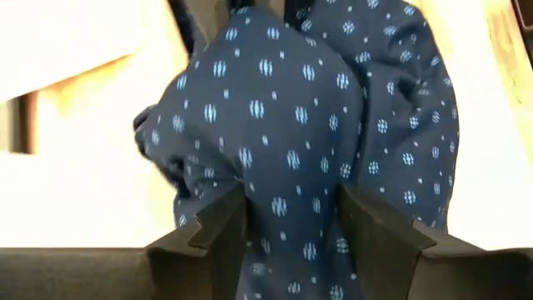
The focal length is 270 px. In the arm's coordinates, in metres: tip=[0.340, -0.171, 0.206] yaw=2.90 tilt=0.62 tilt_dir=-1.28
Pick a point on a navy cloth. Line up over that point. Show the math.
Navy cloth: pixel (291, 225)
Spot straight below the gripper: (293, 199)
Error right in the picture ≈ 0.001 m
Error up in the picture ≈ -0.009 m
Picture right, in the arm's axes = (cos(yaw), sin(yaw)) = (cos(2.90), sin(2.90)) = (-0.971, 0.239)
Picture up, in the arm's axes = (-sin(yaw), cos(yaw)) = (-0.239, -0.971)
Move = error right × picture right + error up × picture up = 0.001 × (-0.971, 0.239) + (-0.009) × (-0.239, -0.971) = (0.001, 0.009) m
New position = tip + move = (0.340, -0.171) + (0.001, 0.009) = (0.341, -0.162) m
Distance to move = √(0.001² + 0.009²) = 0.009 m
Lined up before moving (within 0.02 m)? 0.009 < 0.02, so yes
